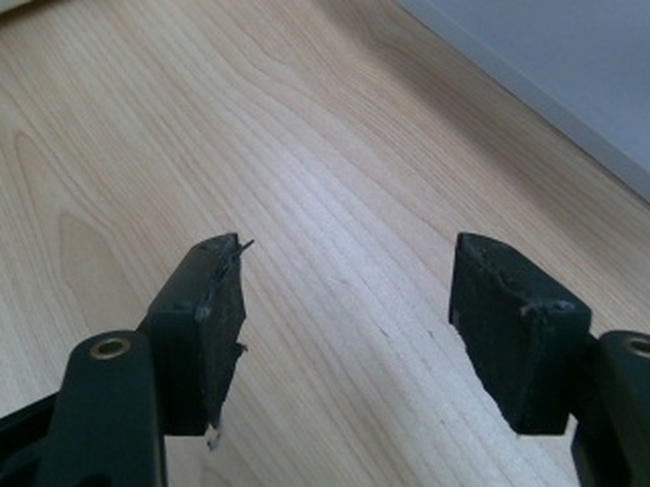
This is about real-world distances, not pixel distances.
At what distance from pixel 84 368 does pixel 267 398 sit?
10.8cm

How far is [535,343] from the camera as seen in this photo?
7.2 centimetres

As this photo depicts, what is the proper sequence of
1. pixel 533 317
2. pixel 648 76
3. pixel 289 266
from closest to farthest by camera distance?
1. pixel 533 317
2. pixel 289 266
3. pixel 648 76

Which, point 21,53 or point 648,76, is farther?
point 21,53

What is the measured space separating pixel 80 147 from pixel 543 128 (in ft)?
0.72

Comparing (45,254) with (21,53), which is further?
(21,53)

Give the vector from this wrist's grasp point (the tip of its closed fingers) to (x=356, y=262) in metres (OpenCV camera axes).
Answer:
(0.007, 0.001, 0.070)

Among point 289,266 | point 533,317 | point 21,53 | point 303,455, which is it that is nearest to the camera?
point 533,317

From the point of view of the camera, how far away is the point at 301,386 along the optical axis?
164 millimetres

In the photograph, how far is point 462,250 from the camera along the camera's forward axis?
96 mm

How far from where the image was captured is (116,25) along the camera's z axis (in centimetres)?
24.5

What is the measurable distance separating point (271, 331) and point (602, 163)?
160 mm

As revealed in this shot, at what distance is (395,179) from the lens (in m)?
0.20

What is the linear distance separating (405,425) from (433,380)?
1.9 centimetres

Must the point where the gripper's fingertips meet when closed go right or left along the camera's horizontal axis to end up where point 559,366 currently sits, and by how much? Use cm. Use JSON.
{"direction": "right", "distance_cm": 3.3}

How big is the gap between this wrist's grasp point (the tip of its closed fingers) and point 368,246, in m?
0.07

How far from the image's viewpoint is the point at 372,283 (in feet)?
0.59

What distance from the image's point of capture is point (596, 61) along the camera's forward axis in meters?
0.21

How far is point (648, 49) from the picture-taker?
0.21 m

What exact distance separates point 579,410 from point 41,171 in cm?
23.1

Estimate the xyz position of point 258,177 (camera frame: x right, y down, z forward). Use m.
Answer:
(-0.030, -0.030, 0.201)

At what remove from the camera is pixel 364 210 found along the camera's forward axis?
0.19m

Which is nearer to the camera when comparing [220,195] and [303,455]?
[303,455]

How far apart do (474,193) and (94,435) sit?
0.17 m

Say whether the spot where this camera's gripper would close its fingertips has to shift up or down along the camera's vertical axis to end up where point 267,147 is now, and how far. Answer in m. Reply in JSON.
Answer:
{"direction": "up", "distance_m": 0.052}

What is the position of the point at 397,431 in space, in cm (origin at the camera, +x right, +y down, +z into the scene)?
(2.5, 6.6, 15.6)

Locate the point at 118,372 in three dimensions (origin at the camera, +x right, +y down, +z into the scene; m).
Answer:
(-0.029, 0.018, 0.062)
